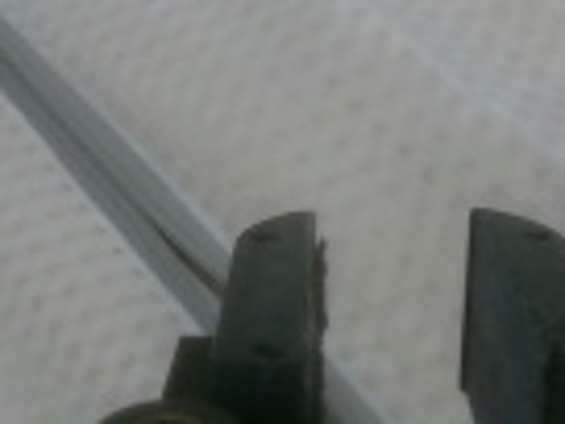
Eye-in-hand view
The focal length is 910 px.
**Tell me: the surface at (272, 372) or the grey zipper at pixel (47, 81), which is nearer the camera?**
The surface at (272, 372), by the look of it.

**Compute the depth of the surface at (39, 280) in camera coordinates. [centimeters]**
The camera is 19.3 cm from the surface at (39, 280).

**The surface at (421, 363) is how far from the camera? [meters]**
It's roughly 0.169 m from the lens.

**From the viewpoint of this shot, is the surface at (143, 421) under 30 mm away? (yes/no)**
No.

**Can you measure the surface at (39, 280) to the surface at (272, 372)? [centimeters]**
Roughly 12.9 cm in a straight line.

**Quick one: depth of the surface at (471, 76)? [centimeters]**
Roughly 18.8 cm.

